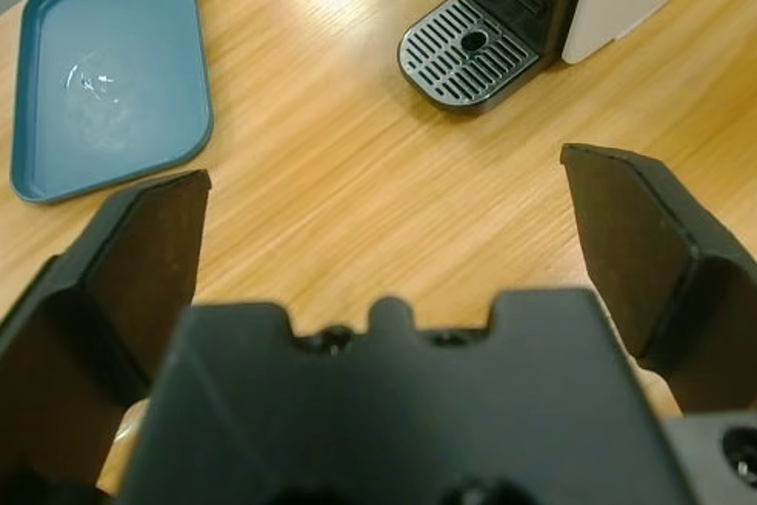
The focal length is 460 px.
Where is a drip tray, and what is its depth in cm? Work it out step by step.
Pixel: (459, 56)
Edges: (429, 96), (494, 21)
Apparent span = √((494 - 429)² + (96 - 21)²) = 99 px
True span ≈ 7.4 cm
Depth = focal length × true span / apparent span = 460 × 7.4 / 99 = 34.4 cm
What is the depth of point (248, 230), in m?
0.327
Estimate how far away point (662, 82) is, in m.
0.317
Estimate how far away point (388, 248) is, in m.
0.306
